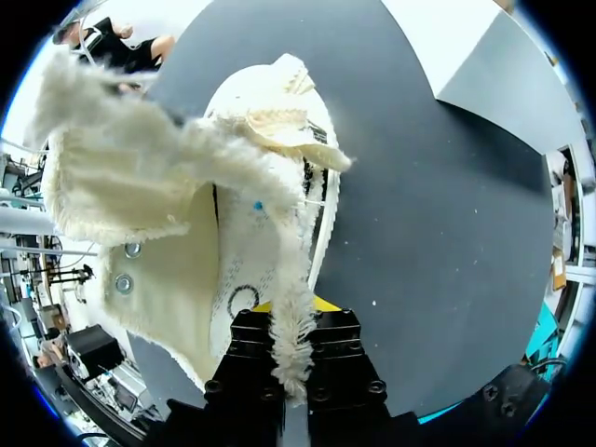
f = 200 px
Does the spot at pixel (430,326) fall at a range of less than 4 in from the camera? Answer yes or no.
No.
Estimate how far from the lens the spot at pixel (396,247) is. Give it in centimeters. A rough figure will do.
14 cm.
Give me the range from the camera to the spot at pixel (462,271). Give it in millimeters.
127 mm.
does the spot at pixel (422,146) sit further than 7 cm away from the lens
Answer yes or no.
Yes.
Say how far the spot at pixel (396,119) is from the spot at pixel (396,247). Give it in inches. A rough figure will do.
4 in.
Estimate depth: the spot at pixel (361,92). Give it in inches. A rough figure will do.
6 in.
